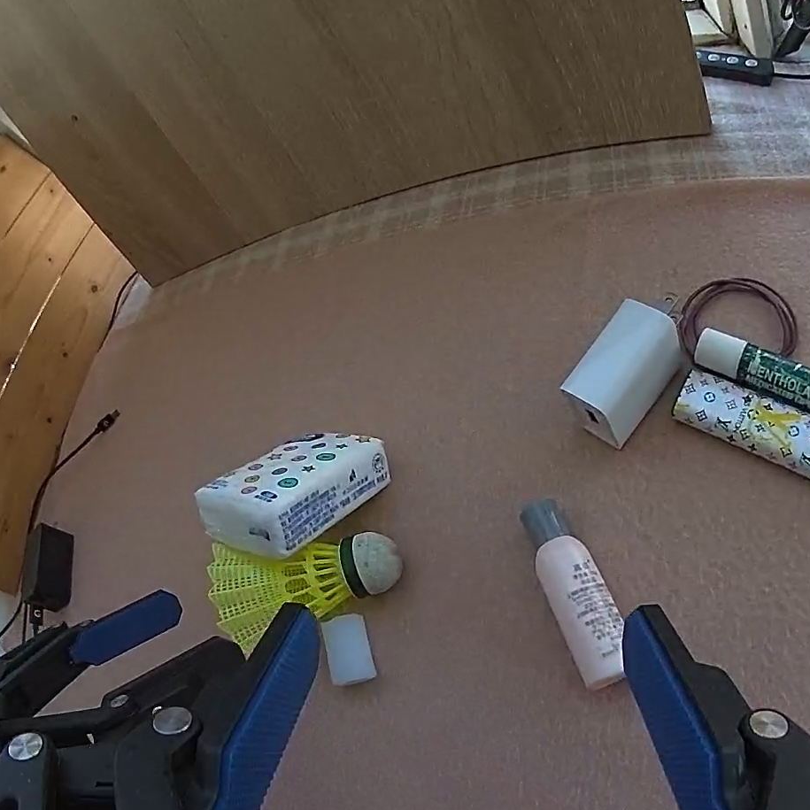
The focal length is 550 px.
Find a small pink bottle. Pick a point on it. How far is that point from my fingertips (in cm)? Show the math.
Where the fingertips would meet: pixel (472, 620), depth ≈ 12.9 cm
Small pink bottle: pixel (571, 581), depth ≈ 18.5 cm
Ahead = object depth − fingertip depth = 18.5 − 12.9 = 5.6 cm
Right of the fingertips ≈ 3.5 cm
Down from the fingertips ≈ 0.2 cm
Distance = √(ahead² + right² + down²) = √(5.6² + 3.5² + 0.2²) = 6.6 cm
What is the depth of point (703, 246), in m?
0.231
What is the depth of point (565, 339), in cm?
24.7
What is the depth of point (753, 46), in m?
0.262
